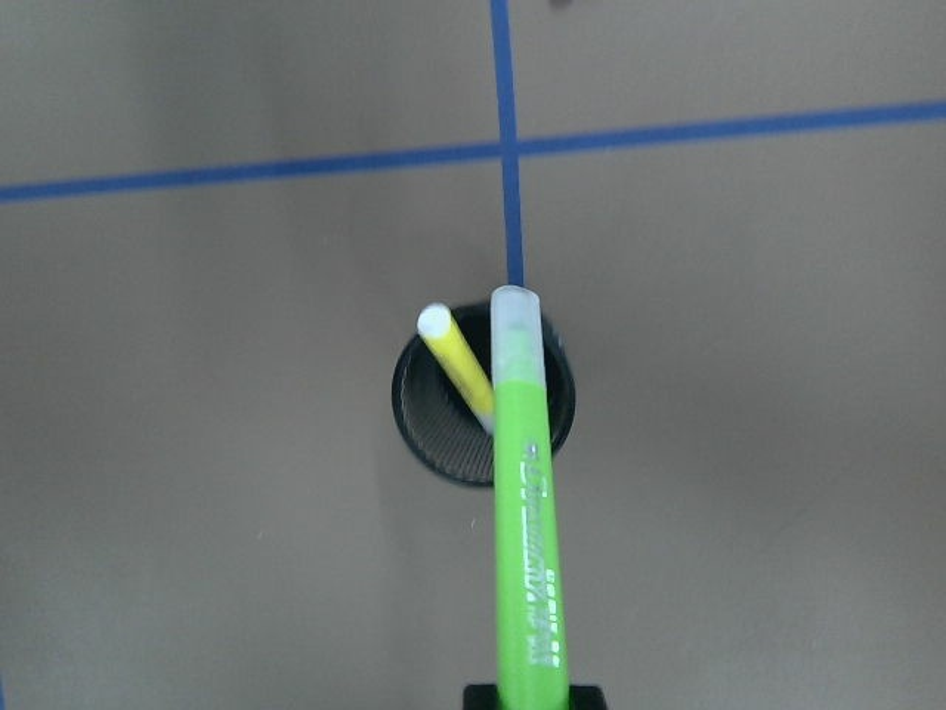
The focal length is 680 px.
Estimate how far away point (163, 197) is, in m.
0.442
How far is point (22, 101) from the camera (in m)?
0.446
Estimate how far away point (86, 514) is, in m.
0.477
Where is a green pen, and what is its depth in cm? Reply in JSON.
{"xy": [529, 620], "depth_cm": 16.4}
